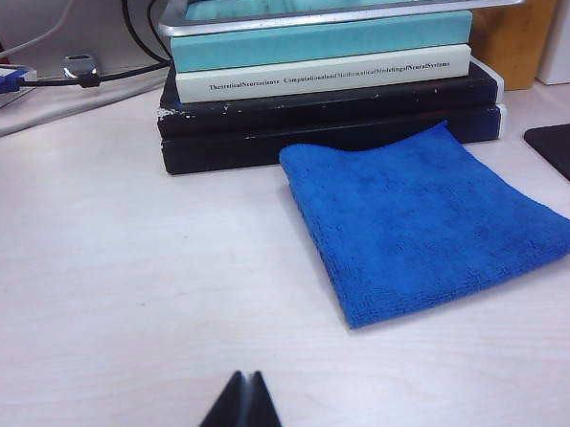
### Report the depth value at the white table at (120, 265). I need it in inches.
Approx. 11.6 inches.

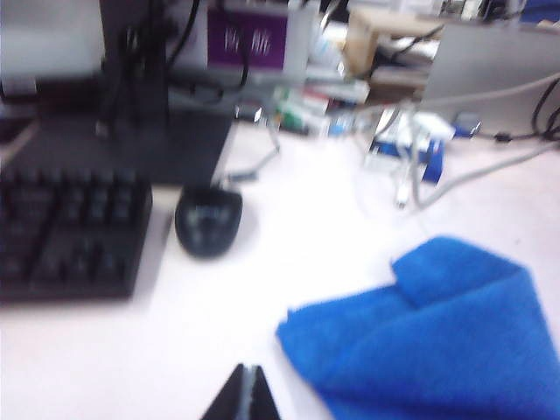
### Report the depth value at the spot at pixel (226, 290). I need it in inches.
Approx. 12.9 inches.

